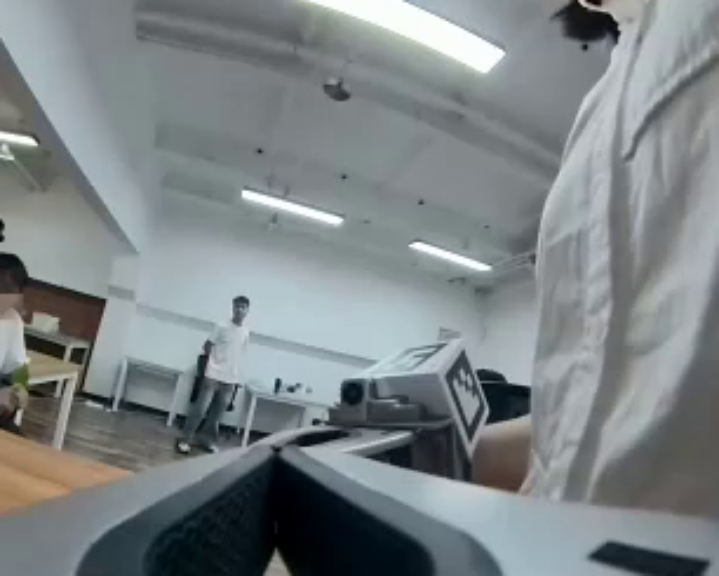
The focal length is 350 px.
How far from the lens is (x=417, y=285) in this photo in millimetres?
5827

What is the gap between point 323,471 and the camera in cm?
9.0

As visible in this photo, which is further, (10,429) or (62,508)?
(10,429)

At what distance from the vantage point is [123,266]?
13.177ft

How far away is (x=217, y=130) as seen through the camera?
3483mm

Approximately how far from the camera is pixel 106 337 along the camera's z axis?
151.30 inches

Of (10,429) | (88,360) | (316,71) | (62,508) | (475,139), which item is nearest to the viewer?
(62,508)

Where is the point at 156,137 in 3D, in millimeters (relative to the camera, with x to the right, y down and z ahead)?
(-2334, -1826, 3522)

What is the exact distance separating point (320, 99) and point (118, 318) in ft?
12.086

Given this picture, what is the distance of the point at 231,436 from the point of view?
418.9cm

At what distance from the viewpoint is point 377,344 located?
5361 mm

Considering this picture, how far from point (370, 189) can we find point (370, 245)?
112.6cm

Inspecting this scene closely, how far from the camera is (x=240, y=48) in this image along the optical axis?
2410 mm

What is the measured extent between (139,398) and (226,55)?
419.9 cm

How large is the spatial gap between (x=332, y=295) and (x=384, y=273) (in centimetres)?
94.0

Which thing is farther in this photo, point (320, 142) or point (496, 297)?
point (496, 297)

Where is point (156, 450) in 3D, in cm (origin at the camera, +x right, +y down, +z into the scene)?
(-195.3, 168.3, 298.6)

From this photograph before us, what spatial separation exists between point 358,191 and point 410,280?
1860 mm

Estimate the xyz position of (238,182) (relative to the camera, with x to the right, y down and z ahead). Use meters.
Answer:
(-1.548, -1.411, 4.346)

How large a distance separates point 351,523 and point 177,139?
4.527 m

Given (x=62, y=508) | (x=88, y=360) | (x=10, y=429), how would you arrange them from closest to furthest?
(x=62, y=508) → (x=10, y=429) → (x=88, y=360)

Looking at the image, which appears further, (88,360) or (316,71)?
(88,360)

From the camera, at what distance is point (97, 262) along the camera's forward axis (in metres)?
3.848
